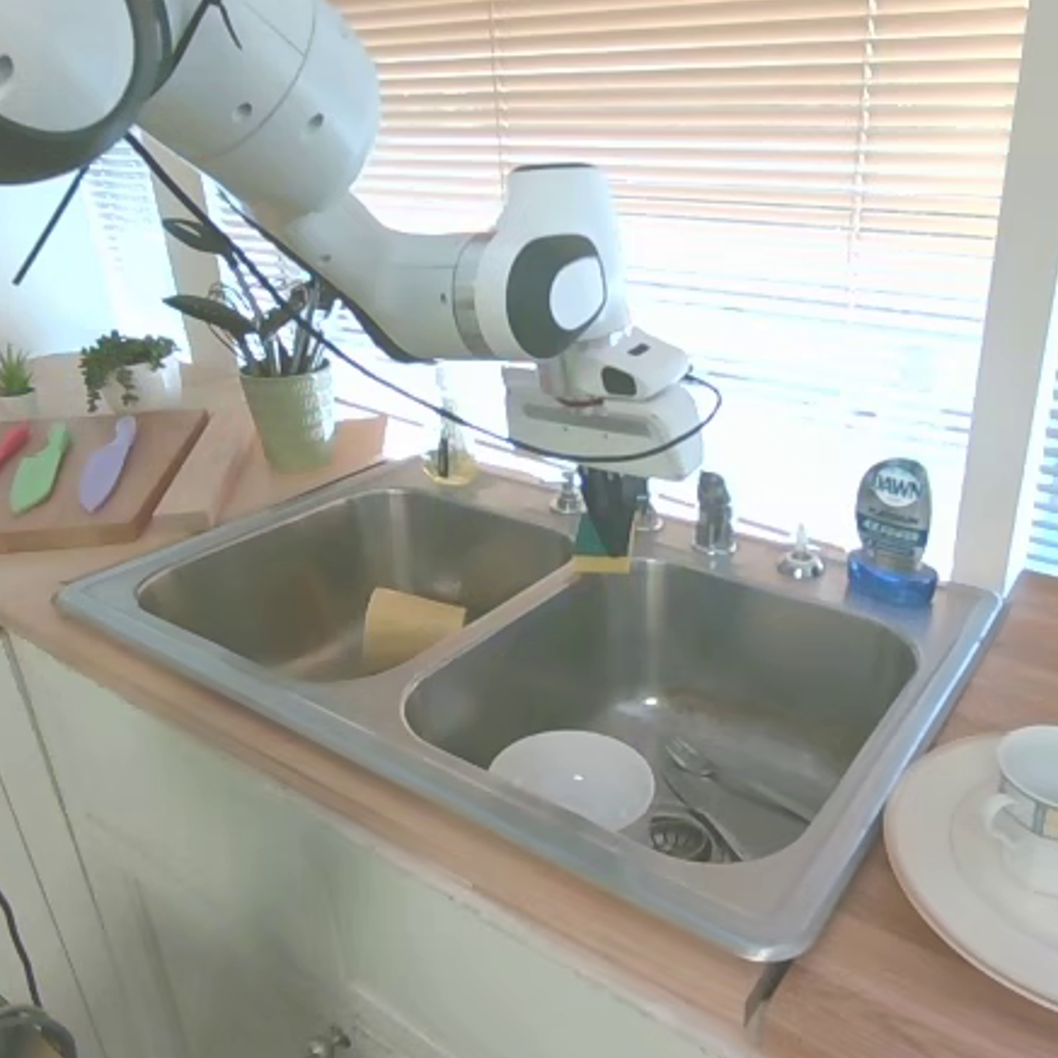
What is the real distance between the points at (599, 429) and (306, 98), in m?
0.391
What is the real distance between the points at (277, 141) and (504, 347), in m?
0.229
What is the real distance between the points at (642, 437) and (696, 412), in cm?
4.7
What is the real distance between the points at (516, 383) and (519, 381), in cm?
0.4
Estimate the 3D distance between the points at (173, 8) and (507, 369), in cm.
47.4
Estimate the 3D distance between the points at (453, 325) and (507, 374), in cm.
19.3
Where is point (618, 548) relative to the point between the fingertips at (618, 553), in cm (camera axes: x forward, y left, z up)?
-1.7, 0.0, 0.5
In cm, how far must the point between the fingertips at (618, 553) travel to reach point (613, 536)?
3.0
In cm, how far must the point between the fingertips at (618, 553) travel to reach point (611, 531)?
3.4
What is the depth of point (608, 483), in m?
0.838
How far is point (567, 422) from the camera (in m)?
0.828
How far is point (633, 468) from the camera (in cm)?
79.9
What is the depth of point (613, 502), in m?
0.846
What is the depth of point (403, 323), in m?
0.696
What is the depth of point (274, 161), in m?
0.473
